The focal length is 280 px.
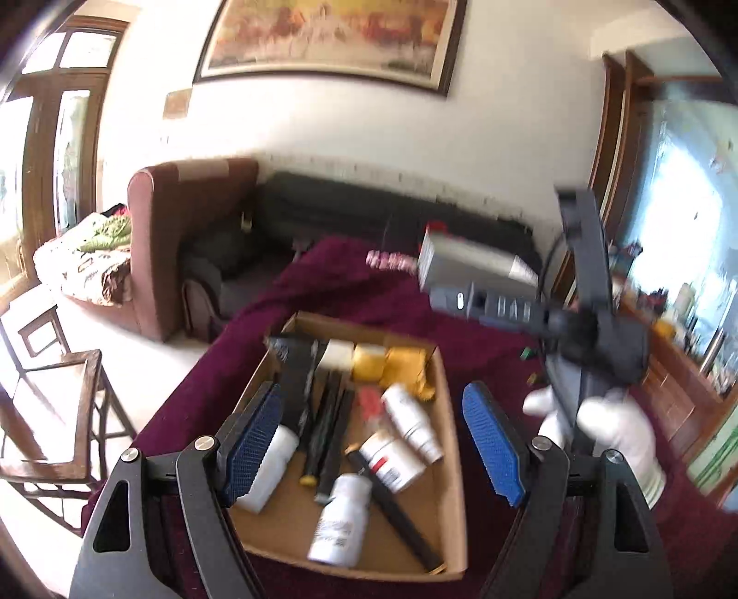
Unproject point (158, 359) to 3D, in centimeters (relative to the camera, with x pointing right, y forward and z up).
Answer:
(-107.7, 113.7, -24.1)

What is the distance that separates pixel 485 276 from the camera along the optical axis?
0.604 meters

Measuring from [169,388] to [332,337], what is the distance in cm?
112.0

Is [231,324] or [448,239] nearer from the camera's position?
[231,324]

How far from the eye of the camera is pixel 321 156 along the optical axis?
5.353ft

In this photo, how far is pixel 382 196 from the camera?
157.5 cm

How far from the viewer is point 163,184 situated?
0.854m

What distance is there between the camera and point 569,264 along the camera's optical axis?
1537 mm

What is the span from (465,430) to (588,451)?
0.639 feet

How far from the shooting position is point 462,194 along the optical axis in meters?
1.679

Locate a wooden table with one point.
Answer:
[51, 415]

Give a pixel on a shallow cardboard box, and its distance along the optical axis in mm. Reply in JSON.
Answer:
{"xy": [450, 438], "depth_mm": 255}

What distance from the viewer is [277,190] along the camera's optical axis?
152.3cm

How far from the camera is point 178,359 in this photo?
1.184 m

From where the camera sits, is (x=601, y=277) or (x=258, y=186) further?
(x=258, y=186)

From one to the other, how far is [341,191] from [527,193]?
1257 mm

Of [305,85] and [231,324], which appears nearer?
[231,324]

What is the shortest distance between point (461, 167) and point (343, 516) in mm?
1892

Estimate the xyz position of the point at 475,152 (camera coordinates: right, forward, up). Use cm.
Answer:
(68.3, 153.4, 103.5)
